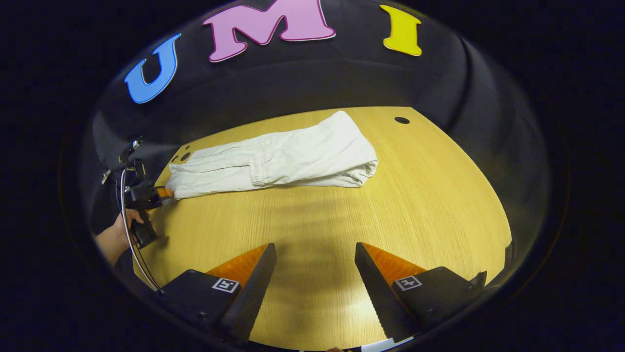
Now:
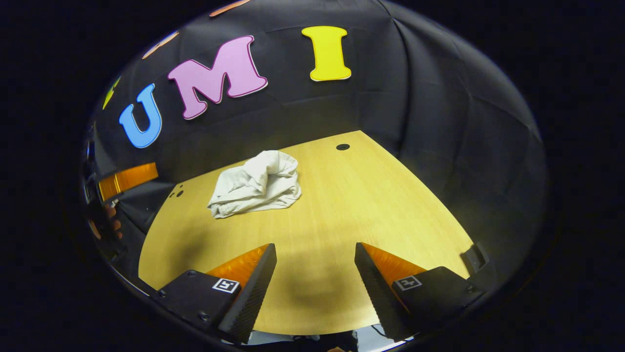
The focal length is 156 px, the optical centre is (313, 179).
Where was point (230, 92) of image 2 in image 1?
[284, 35]
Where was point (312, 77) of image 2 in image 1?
[385, 43]
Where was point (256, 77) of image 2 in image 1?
[323, 26]
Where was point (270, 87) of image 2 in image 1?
[336, 39]
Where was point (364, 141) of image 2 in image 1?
[421, 119]
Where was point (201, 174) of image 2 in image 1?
[216, 132]
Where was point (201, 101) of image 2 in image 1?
[241, 41]
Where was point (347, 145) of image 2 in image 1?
[406, 120]
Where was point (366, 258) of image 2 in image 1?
on the gripper
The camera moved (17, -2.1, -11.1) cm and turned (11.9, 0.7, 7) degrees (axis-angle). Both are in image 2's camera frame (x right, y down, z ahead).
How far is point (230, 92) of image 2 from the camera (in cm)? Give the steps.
Same point in image 1: (284, 35)
Lens distortion: too large to triangulate
Estimated depth ≈ 43.0 cm
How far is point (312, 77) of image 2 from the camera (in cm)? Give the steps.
Same point in image 1: (385, 43)
Lens distortion: too large to triangulate
Estimated depth ≈ 47.7 cm
